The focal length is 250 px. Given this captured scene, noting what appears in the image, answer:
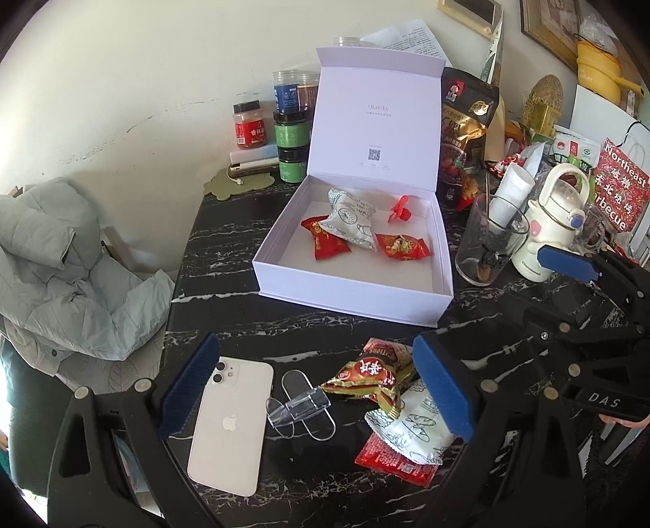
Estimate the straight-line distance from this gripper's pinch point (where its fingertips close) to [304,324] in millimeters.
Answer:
156

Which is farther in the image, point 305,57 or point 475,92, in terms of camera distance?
point 305,57

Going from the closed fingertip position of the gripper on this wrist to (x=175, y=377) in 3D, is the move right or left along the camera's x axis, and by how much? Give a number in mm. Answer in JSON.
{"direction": "left", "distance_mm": 49}

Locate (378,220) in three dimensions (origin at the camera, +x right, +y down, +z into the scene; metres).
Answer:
(0.103, -0.066, 0.408)

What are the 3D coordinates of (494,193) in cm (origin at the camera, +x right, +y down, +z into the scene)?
(34.4, -13.0, 38.2)

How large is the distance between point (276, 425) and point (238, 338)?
0.368ft

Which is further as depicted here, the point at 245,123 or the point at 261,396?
the point at 245,123

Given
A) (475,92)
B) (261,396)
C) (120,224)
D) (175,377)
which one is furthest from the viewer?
(120,224)

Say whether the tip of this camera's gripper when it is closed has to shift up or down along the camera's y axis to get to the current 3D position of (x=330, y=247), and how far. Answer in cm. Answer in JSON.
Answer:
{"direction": "up", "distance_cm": 5.3}

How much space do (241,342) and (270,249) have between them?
120 mm

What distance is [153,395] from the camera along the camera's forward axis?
60 millimetres

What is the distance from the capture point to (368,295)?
25.6cm

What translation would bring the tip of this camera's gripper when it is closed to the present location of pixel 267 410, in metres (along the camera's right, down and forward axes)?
(-0.047, 0.108, 0.072)

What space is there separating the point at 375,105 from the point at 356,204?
19.3cm

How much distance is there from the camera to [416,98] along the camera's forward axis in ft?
1.130

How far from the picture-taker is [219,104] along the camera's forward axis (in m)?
0.471

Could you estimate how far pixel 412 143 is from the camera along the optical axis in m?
0.364

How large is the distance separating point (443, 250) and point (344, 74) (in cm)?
35.3

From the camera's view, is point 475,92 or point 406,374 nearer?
point 406,374

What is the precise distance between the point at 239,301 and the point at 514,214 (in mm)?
394

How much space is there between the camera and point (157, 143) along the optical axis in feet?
1.624

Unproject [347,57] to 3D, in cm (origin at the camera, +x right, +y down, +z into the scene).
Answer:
(5.3, -35.8, 33.0)

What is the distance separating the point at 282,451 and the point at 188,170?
64.5 cm

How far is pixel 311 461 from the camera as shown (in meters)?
0.173

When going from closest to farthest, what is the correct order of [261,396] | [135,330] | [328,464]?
1. [328,464]
2. [261,396]
3. [135,330]

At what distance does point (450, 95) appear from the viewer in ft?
1.183

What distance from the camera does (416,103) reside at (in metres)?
0.347
